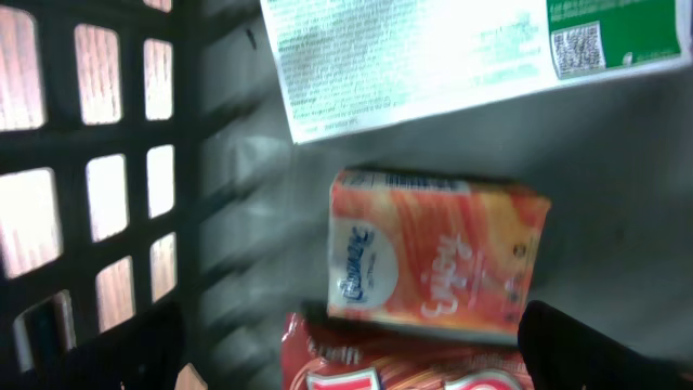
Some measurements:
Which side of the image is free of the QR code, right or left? left
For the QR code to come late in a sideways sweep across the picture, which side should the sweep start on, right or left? left
